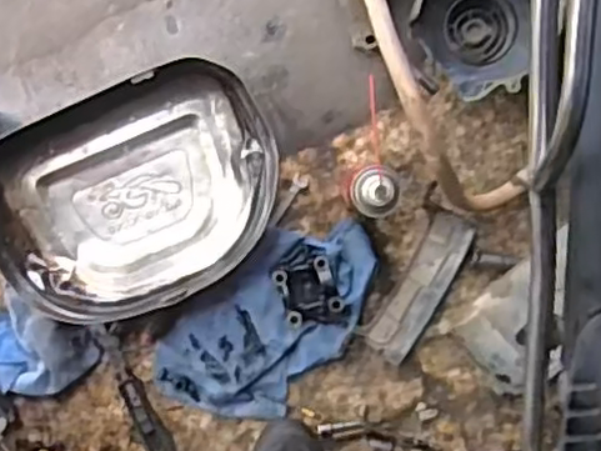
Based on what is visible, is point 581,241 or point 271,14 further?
point 271,14

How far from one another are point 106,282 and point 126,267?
3.3cm

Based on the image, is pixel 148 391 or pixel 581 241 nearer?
pixel 581 241

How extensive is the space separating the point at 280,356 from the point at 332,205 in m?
0.210

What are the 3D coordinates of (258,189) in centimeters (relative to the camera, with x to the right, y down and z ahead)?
(-5.4, -4.6, 105.6)

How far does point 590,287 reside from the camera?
640mm

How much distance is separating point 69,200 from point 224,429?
36.7 cm

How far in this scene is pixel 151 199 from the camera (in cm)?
109.0

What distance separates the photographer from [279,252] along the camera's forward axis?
3.592ft

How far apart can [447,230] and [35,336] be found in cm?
55.2

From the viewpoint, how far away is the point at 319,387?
112.8cm

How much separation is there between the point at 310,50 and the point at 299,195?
189 mm

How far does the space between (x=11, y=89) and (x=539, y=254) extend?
73.4 centimetres

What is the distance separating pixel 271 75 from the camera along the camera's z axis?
3.589ft

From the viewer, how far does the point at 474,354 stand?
108.8 centimetres

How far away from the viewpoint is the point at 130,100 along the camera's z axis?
107.8 cm

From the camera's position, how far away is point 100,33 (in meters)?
1.084

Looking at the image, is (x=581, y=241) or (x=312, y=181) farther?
(x=312, y=181)

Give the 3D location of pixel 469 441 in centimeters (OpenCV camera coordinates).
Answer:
(22.6, 29.1, 115.1)

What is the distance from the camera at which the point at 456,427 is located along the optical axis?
114.9cm

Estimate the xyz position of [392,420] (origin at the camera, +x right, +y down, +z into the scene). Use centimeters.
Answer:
(12.3, 26.0, 113.4)
